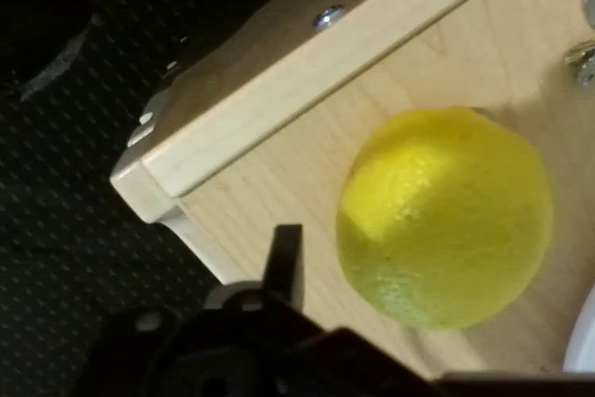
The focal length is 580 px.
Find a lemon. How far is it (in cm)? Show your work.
Position in the image: (446, 204)
Edges: (394, 319), (492, 122)
Apparent size = sqrt((492 - 394)^2 + (319 - 122)^2) = 220 px
Real size ≈ 6.8 cm
Distance = focal length * real size / apparent size = 580 * 6.8 / 220 = 17.9 cm
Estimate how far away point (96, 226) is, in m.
1.004
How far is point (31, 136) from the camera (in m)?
0.930
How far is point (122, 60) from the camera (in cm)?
91.8
